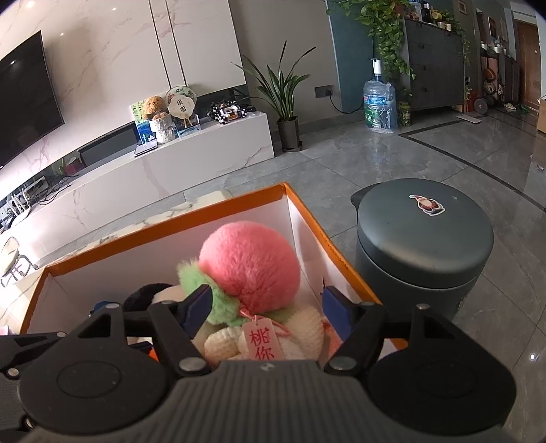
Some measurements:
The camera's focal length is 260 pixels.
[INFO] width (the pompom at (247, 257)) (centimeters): 7.6
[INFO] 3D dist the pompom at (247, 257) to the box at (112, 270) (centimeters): 16.3
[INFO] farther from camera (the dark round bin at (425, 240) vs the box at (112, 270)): dark round bin
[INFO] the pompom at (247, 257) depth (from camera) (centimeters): 16.9
